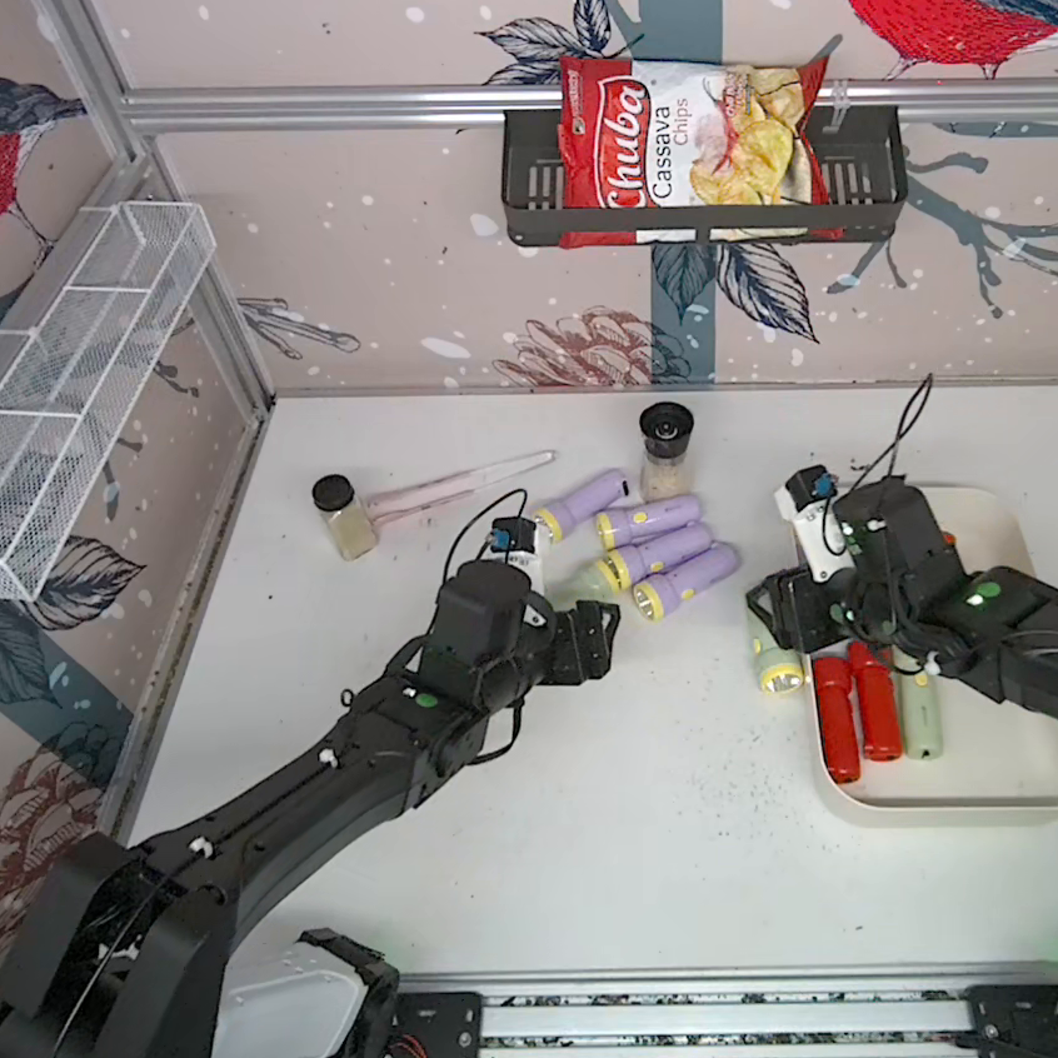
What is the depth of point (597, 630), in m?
0.78
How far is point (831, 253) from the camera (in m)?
1.13
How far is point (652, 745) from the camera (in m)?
0.91
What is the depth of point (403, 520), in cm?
109.9
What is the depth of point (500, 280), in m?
1.15
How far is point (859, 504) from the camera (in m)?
0.67
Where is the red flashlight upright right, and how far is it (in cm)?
(833, 679), 91.8 cm
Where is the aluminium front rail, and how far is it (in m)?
(858, 1047), 0.757 m
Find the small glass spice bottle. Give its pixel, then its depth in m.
(334, 495), 1.000 m
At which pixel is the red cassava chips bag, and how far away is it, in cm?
(633, 133), 88.6 cm
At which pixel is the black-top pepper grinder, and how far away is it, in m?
(665, 427), 1.038 m
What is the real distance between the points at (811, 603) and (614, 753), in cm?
29.0
